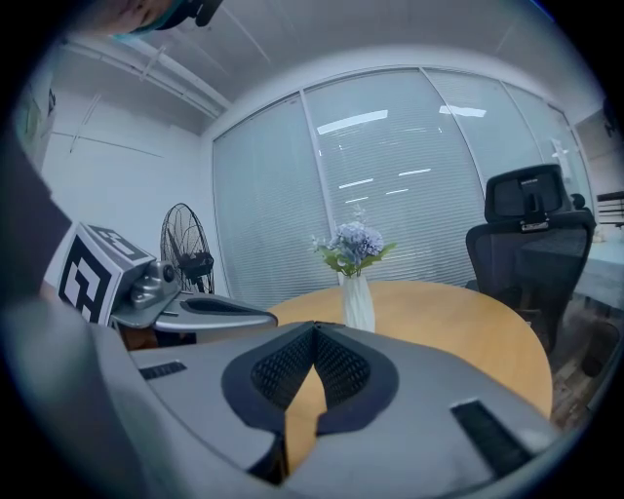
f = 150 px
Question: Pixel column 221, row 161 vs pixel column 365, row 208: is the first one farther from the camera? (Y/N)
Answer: Y.

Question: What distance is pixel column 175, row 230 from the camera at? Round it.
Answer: 84cm.

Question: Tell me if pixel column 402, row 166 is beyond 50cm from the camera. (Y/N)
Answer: Y.

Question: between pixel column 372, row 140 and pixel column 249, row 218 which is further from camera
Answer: Pixel column 249, row 218.

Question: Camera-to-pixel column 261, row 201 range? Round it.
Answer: 115cm.

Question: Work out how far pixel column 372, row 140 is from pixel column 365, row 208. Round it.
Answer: 49cm.

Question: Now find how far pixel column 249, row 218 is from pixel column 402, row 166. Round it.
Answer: 123cm.

